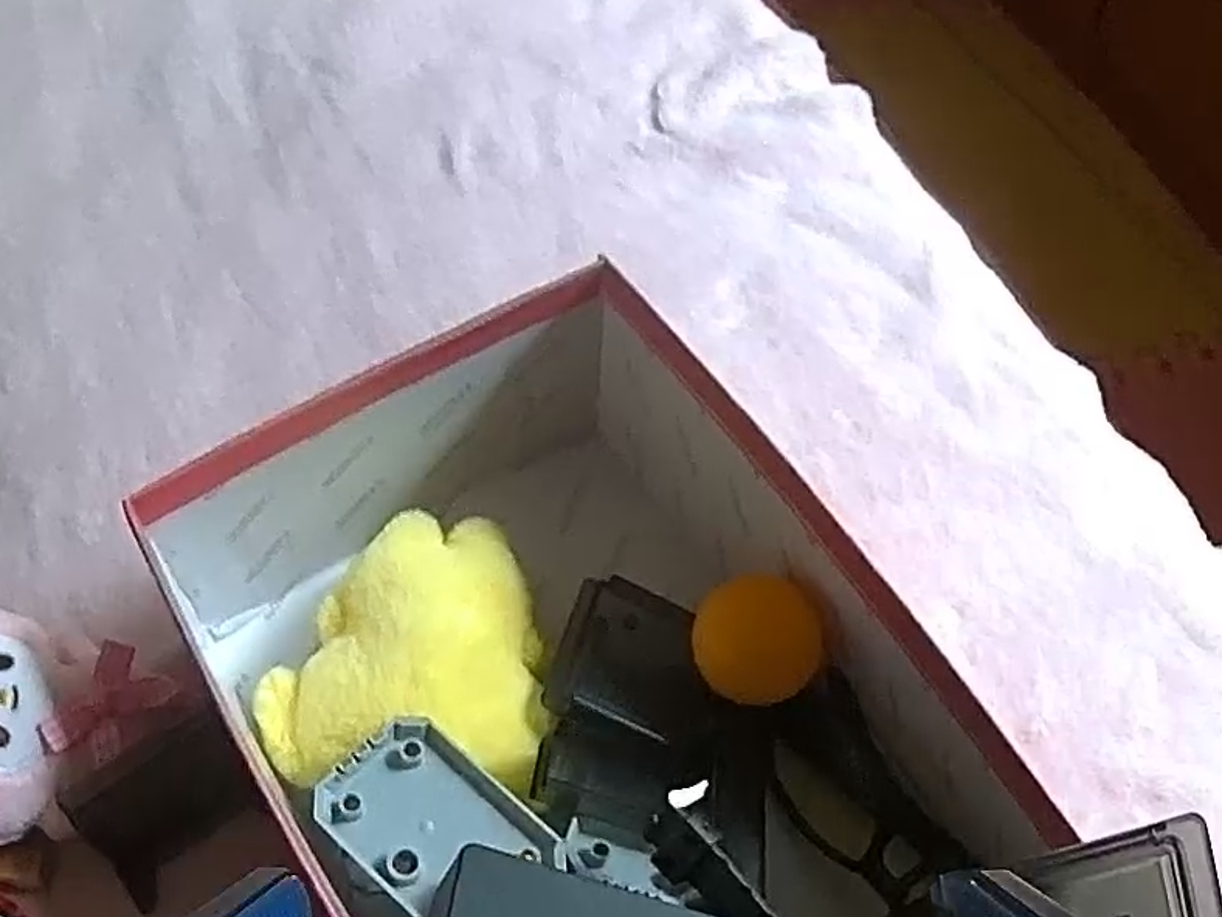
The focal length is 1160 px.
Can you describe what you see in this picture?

An open box with a red rim sits on a pale, fuzzy cloth and holds a yellow plush, an orange ball and several grey and black plastic items, with a white-faced toy partly visible at the left.

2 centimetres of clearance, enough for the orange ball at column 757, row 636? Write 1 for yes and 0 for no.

0

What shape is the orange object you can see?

Round, like a ball

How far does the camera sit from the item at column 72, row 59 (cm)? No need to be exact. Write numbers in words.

fifty-three centimetres

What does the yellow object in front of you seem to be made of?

Soft, fluffy plush fabric

